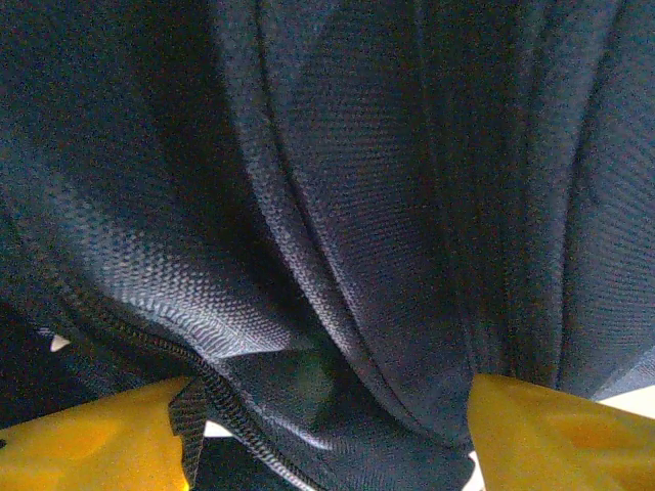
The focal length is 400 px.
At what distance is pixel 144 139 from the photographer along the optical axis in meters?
0.063

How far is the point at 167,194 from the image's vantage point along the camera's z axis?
0.216 feet

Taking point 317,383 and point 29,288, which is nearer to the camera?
point 29,288

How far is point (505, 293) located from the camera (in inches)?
3.57

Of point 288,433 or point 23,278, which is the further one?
point 288,433

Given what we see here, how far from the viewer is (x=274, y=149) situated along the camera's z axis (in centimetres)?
6.4

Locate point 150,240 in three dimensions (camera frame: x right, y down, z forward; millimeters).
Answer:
(-29, -1, 65)

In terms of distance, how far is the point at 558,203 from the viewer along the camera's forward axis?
0.245 ft

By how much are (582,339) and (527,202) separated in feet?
0.136

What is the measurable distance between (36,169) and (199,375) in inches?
2.03

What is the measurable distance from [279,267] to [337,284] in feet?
0.039

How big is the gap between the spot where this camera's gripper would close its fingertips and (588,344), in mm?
62

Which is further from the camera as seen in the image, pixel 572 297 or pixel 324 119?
pixel 572 297

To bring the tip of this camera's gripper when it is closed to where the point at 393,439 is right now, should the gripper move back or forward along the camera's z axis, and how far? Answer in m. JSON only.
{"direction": "forward", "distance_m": 0.024}

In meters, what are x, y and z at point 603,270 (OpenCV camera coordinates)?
(0.057, 0.005, 0.083)

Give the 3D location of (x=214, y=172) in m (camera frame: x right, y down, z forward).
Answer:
(-0.019, -0.012, 0.068)

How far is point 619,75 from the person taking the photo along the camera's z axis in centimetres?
6.4

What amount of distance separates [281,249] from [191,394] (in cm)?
4.0

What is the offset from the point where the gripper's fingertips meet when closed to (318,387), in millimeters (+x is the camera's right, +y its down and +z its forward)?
(-4, 0, 5)

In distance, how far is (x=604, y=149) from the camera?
70mm

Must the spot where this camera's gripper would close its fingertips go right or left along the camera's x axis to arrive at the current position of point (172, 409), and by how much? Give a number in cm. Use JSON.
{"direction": "left", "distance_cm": 3.2}

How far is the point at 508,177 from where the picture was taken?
0.077 metres

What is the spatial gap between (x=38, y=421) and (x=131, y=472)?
0.073 feet

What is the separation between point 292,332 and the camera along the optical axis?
0.087 meters
